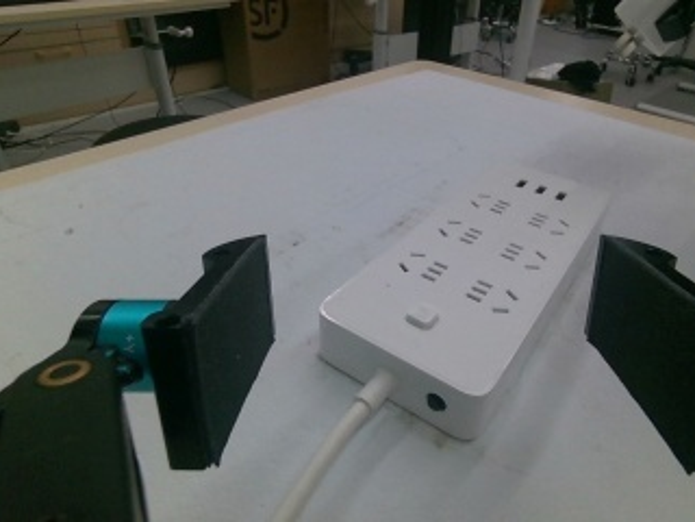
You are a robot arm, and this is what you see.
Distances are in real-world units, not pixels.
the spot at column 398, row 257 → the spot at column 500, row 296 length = 0.057 metres
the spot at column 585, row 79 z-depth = 2.027 metres
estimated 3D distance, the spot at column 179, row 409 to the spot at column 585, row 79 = 2.391 metres
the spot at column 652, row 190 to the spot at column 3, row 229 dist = 0.489 metres
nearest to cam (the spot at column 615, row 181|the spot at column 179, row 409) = the spot at column 179, row 409
